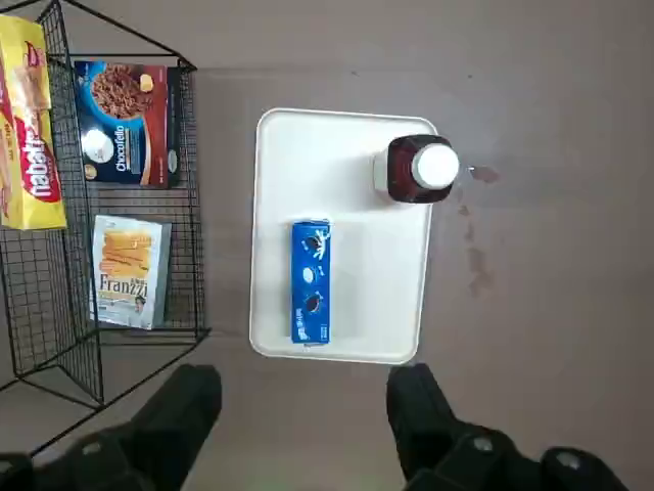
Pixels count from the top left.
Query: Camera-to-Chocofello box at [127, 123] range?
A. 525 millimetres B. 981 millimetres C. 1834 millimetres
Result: A
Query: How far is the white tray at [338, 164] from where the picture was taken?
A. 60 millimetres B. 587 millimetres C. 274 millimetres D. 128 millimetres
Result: B
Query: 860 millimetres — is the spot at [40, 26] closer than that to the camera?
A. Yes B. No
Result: A
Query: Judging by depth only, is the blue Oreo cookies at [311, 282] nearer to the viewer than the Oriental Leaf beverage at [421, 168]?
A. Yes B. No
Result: B
